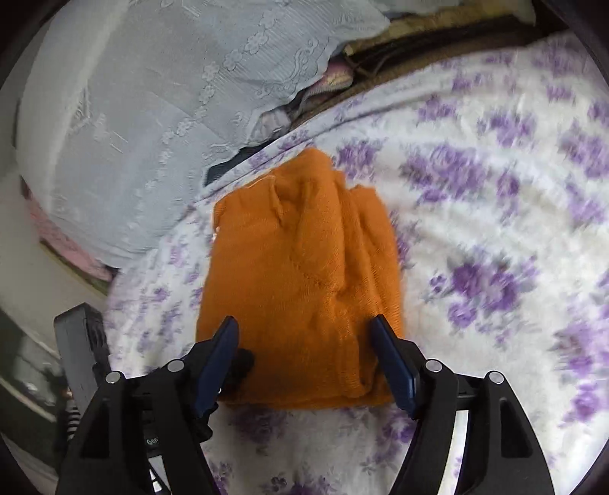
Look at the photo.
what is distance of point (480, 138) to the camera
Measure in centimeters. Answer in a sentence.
Seen from the camera, point (480, 138) lies at a depth of 13.2 cm.
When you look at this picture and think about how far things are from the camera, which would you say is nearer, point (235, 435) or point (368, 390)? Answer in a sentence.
Measured from the camera, the closer of point (235, 435) and point (368, 390) is point (368, 390).
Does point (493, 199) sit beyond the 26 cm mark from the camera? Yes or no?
No.
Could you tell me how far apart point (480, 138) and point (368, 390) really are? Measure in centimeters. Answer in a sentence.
The distance separating point (480, 138) and point (368, 390) is roughly 19.8 cm.
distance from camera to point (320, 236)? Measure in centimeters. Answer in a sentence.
The estimated depth of point (320, 236) from the camera is 14.6 cm.
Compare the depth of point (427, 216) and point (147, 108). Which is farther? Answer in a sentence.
For point (427, 216) versus point (147, 108), the deeper object is point (147, 108).
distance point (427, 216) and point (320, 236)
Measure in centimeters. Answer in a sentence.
From point (427, 216) to point (320, 236) it is 7.6 cm.
